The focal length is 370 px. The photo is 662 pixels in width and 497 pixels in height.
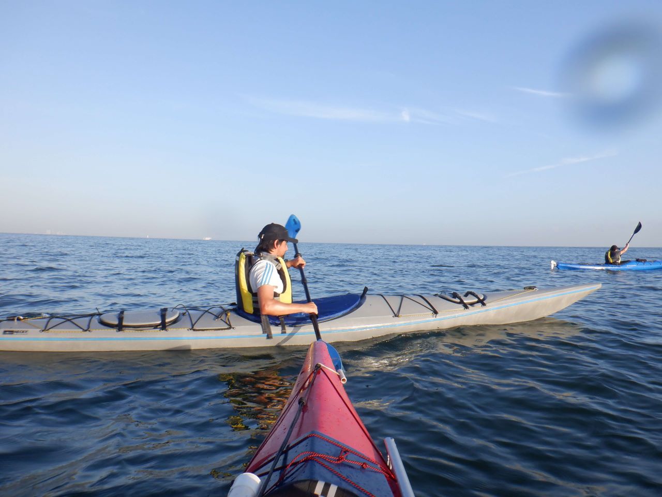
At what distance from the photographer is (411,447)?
3.13 m

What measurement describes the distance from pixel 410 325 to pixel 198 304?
18.4ft

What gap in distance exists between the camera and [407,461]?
2928 mm

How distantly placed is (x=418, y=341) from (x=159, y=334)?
408 cm

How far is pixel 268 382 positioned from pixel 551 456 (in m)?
2.93

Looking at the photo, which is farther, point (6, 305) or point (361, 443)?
point (6, 305)

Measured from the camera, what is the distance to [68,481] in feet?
8.64

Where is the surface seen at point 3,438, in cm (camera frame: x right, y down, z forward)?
(-279, 162, 319)

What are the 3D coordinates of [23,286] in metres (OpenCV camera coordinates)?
(-9.10, 1.13, 11.09)

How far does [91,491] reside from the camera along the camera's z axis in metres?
2.53

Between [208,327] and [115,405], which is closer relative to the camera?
[115,405]

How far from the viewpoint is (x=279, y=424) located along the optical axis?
2473mm

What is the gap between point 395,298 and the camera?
7.05m

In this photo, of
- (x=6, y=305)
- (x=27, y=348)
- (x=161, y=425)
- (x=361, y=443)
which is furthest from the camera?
(x=6, y=305)

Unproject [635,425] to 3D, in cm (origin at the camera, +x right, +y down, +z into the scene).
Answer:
(285, 166, 351)

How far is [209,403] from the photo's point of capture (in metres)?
3.98

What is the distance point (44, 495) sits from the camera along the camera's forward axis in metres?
2.47

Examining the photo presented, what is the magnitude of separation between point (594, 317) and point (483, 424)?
653 centimetres

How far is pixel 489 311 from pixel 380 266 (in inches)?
642

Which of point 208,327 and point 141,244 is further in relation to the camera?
point 141,244

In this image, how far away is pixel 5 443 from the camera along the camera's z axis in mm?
3115

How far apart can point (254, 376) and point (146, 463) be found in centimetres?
190

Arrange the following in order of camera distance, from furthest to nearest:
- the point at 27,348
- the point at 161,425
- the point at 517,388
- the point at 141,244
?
the point at 141,244 > the point at 27,348 > the point at 517,388 > the point at 161,425
